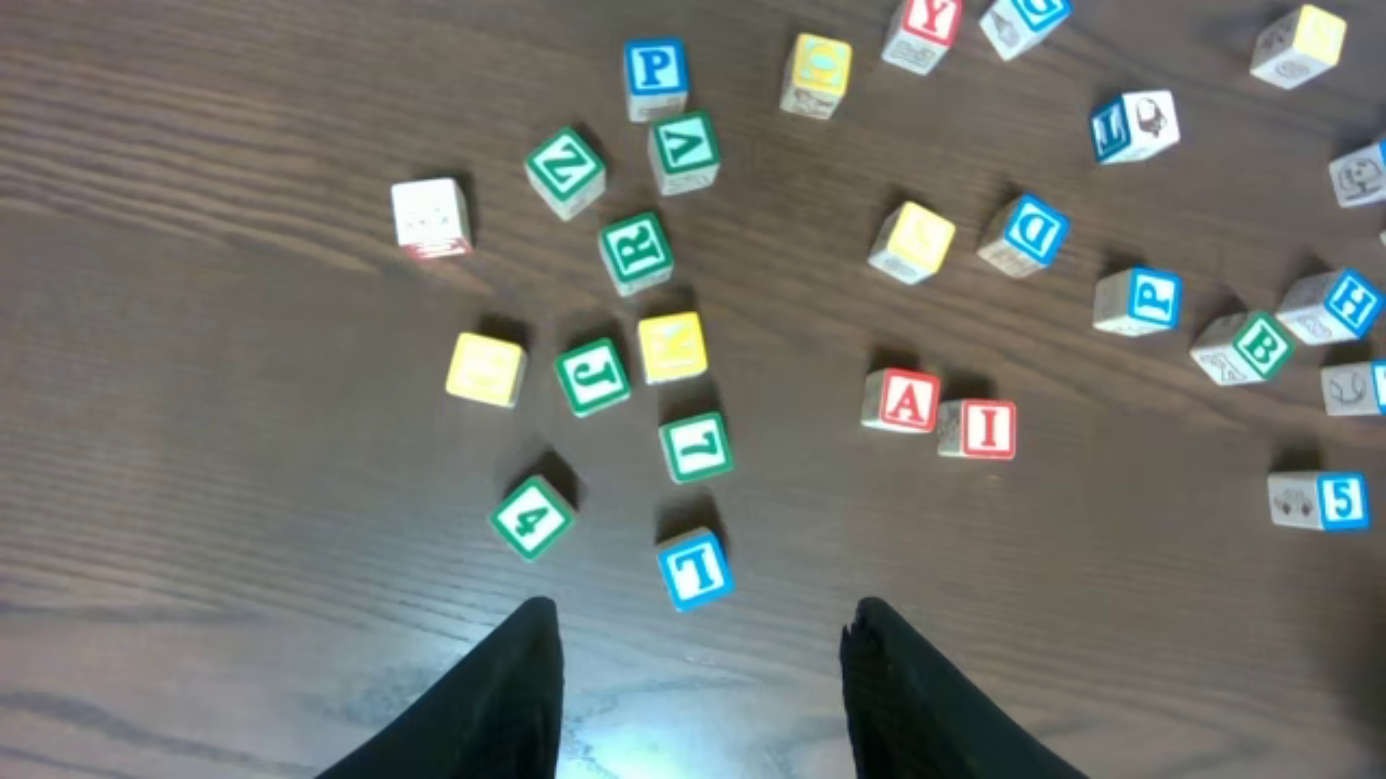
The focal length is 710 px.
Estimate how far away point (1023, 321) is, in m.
0.406
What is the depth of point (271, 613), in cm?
34.7
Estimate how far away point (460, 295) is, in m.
0.370
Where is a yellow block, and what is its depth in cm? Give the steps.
Position in the image: (672, 334)
Edge pixels: (667, 316), (678, 377)
Span in pixels = √((678 − 667)² + (377 − 316)²) = 62 px
True span ≈ 3.1 cm
Depth = focal length × true span ÷ span in pixels = 710 × 3.1 ÷ 62 = 35.5 cm
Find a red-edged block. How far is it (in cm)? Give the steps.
Position in the image: (901, 390)
Edge pixels: (896, 431), (906, 372)
Span in pixels = √((906 − 896)² + (431 − 372)²) = 60 px
True span ≈ 3.1 cm
Depth = focal length × true span ÷ span in pixels = 710 × 3.1 ÷ 60 = 36.7 cm
